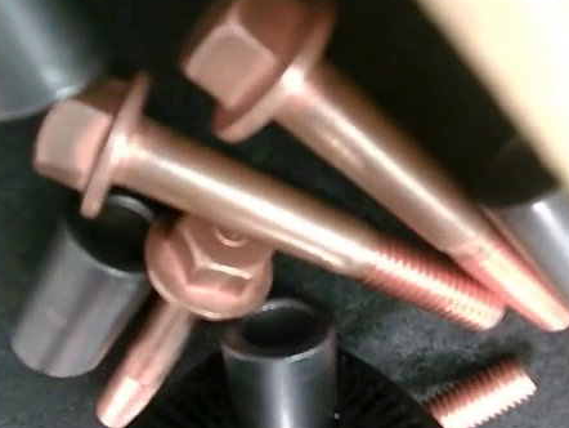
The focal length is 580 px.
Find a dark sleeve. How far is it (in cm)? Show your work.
Location: (278, 413)
Edge pixels: (232, 409), (337, 406)
Span in pixels = sqrt((337 - 232)**2 + (409 - 406)**2) = 105 px
Physical span ~ 1.9 cm
Distance from the camera = focal length * physical span / span in pixels = 580 * 1.9 / 105 = 10.5 cm
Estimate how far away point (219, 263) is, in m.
0.09
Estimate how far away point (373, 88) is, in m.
0.08
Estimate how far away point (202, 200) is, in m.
0.08
